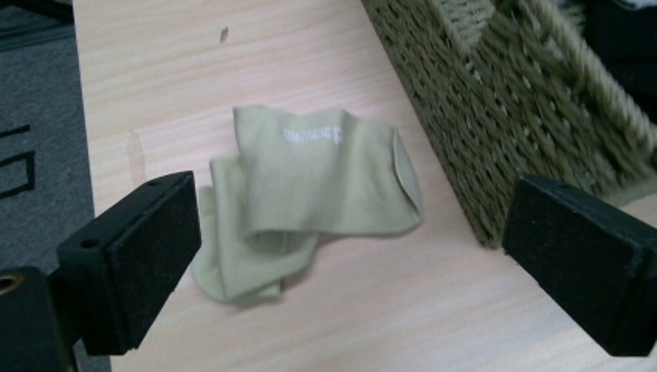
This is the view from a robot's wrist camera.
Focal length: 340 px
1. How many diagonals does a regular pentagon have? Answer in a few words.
Five diagonals
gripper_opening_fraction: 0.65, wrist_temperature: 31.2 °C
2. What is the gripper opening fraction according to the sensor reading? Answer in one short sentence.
The gripper opening fraction is 0.65.
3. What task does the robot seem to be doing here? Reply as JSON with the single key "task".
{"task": "picking up the pale green sock, perhaps to put it in the basket"}
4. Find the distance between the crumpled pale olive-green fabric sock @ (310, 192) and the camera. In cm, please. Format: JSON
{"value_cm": 22.0}
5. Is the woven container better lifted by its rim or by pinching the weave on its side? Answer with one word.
Rim
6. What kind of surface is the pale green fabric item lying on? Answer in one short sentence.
It is lying on a light wood-grain tabletop.
